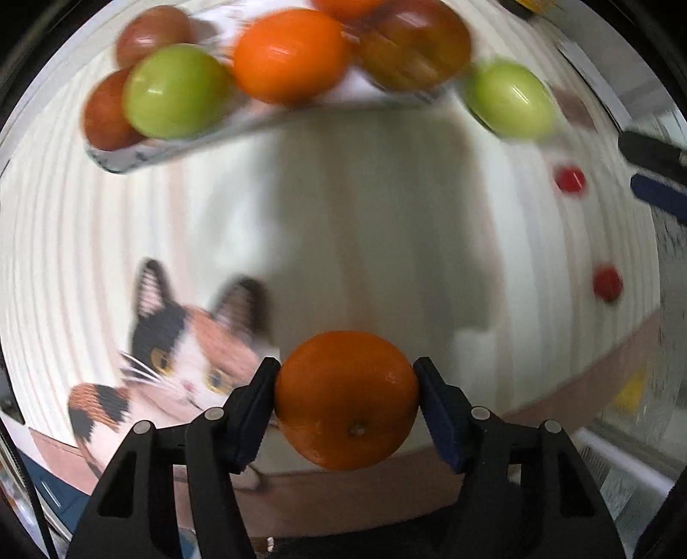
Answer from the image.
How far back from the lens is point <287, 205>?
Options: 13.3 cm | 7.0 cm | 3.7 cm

13.3 cm

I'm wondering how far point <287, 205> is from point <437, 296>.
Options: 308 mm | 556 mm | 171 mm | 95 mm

95 mm

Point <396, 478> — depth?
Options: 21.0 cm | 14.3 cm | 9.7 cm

14.3 cm

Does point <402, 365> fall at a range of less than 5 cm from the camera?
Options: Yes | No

No

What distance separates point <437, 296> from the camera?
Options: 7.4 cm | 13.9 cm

13.9 cm

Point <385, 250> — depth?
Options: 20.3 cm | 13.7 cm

13.7 cm

